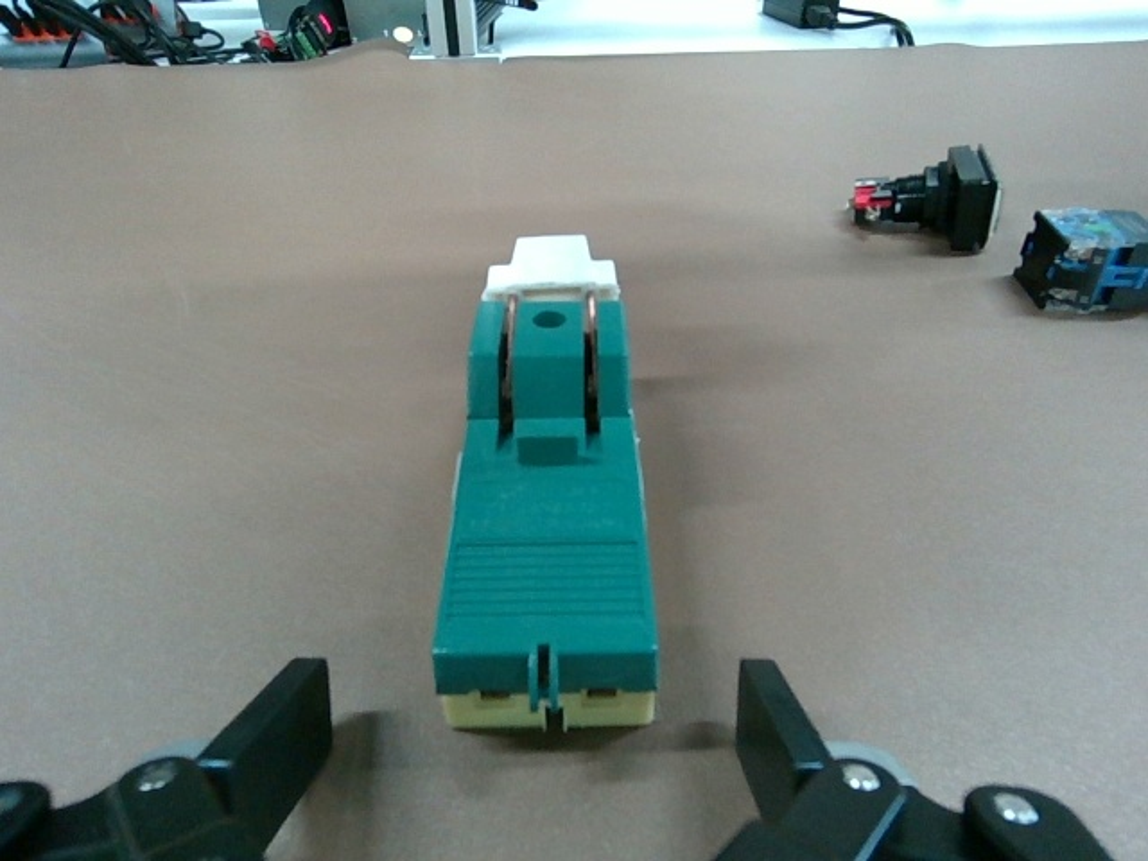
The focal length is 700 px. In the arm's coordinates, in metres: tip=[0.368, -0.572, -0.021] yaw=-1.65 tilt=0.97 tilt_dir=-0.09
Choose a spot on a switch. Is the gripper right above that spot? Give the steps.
Switch: at (547, 521)
Going straight down, the gripper lands at: (535, 701)
Gap right in the picture ~ 0.004 m
Gap up in the picture ~ 0.019 m
Picture right, in the arm's axes = (cos(yaw), sin(yaw)) = (cos(-1.65), sin(-1.65)) = (-0.079, -0.997)
Picture up, in the arm's axes = (-sin(yaw), cos(yaw)) = (0.997, -0.079)
Move = gap right * picture right + gap up * picture up = 0.004 * (-0.079, -0.997) + 0.019 * (0.997, -0.079) = (0.019, -0.005) m
Goal = tip + move = (0.368, -0.572) + (0.019, -0.005) = (0.387, -0.577) m
Length of the move = sqrt(0.019**2 + (-0.005)**2) = 0.01965 m
Lined up (within 0.02 m)? 0.01965 < 0.02, so yes
